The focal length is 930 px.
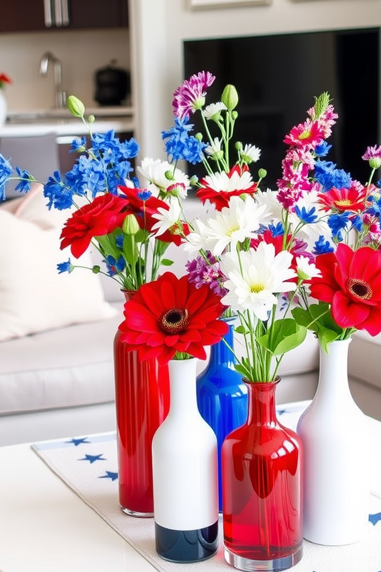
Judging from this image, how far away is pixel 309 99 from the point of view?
5.15m

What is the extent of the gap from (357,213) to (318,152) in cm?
11

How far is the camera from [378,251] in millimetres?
1107

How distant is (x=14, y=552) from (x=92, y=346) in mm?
1229

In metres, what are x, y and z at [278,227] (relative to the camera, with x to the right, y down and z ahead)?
(0.11, -0.07, 1.12)

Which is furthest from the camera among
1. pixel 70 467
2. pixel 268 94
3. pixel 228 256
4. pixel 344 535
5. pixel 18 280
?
pixel 268 94

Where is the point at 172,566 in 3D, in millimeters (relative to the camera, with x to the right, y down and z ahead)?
(-25, 379, 1241)

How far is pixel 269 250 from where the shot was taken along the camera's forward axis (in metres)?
1.01

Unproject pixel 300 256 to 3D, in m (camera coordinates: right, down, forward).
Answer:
(0.13, -0.04, 1.12)

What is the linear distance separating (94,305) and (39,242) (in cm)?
26

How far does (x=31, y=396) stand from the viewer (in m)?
2.41

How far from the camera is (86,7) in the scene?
699 cm

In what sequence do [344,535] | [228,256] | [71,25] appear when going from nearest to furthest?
1. [228,256]
2. [344,535]
3. [71,25]

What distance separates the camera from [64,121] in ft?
22.7

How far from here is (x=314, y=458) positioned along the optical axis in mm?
1246

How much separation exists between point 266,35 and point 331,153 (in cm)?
72

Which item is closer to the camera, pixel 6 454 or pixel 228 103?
pixel 228 103

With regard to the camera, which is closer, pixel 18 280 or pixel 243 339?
pixel 243 339

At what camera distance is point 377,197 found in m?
1.10

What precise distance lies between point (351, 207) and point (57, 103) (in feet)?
21.8

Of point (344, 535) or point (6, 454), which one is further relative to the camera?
point (6, 454)

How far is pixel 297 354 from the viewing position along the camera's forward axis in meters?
2.68

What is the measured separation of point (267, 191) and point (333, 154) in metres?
3.99
